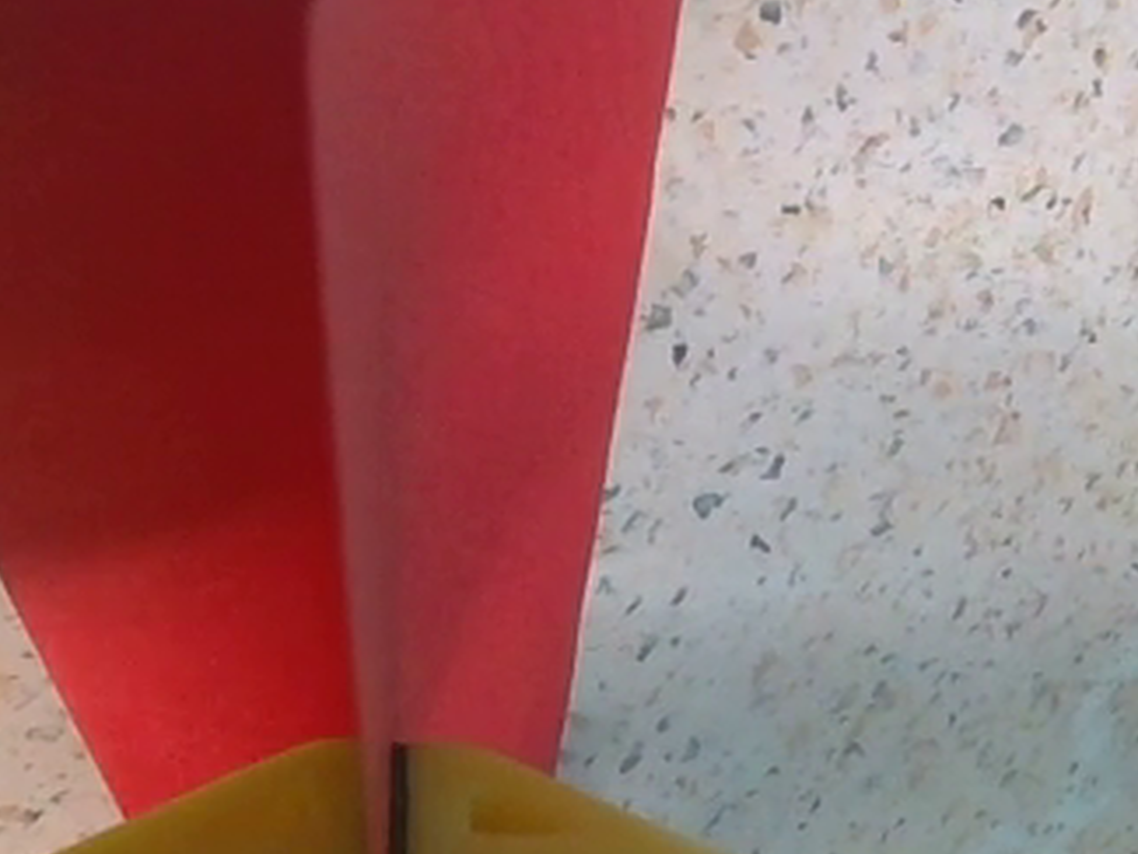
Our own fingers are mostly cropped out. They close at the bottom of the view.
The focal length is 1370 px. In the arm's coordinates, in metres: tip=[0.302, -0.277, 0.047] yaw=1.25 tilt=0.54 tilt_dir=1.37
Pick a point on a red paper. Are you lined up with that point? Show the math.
Red paper: at (99, 155)
Going straight down, the gripper lands at: (205, 576)
Error right in the picture ≈ -0.006 m
Error up in the picture ≈ 0.039 m
Picture right, in the arm's axes = (cos(yaw), sin(yaw)) = (cos(1.25), sin(1.25)) = (0.315, 0.949)
Picture up, in the arm's axes = (-sin(yaw), cos(yaw)) = (-0.949, 0.315)
Move = error right × picture right + error up × picture up = -0.006 × (0.315, 0.949) + 0.039 × (-0.949, 0.315) = (-0.039, 0.007) m
New position = tip + move = (0.302, -0.277) + (-0.039, 0.007) = (0.263, -0.270) m
Distance to move = √((-0.039)² + 0.007²) = 0.040 m
Lined up (within 0.02 m)? 0.040 ≥ 0.02, so no
